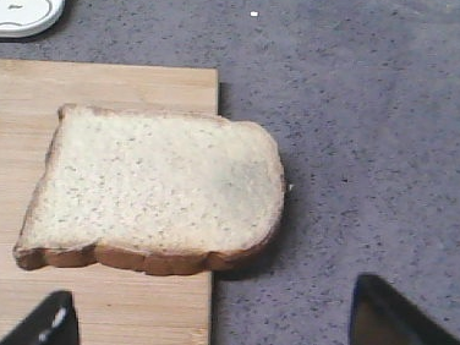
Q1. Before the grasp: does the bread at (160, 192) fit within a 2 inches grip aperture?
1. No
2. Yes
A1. 1. No

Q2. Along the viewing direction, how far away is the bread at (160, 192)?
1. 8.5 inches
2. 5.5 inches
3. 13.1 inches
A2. 3. 13.1 inches

